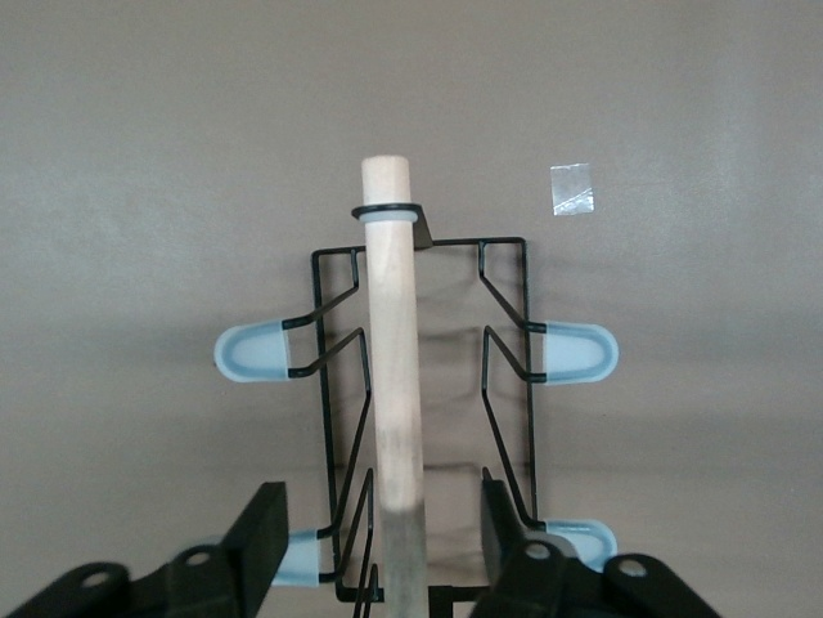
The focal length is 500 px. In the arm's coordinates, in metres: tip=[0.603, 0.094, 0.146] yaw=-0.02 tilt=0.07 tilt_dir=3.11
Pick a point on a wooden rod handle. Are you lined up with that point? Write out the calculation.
Wooden rod handle: at (392, 374)
Spot straight below the gripper: (384, 503)
Gap right in the image ≈ 0.006 m
Gap up in the image ≈ 0.048 m
Image right, in the arm's axes = (cos(yaw), sin(yaw)) = (cos(-0.02), sin(-0.02)) = (1.000, -0.020)
Image up, in the arm's axes = (-sin(yaw), cos(yaw)) = (0.020, 1.000)
Move = gap right · image right + gap up · image up = 0.006 · (1.000, -0.020) + 0.048 · (0.020, 1.000) = (0.007, 0.048) m
Target = tip + move = (0.603, 0.094) + (0.007, 0.048) = (0.610, 0.142) m
Distance to move = √(0.007² + 0.048²) = 0.049 m
Lined up (within 0.02 m)? 0.049 ≥ 0.02, so no
